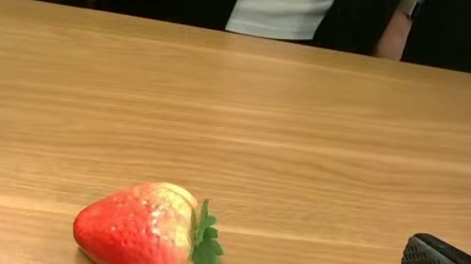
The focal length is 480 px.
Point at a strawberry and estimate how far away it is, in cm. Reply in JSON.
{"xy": [144, 235], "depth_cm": 24.7}
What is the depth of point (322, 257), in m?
0.31
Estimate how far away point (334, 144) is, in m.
0.43
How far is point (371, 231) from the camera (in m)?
0.34
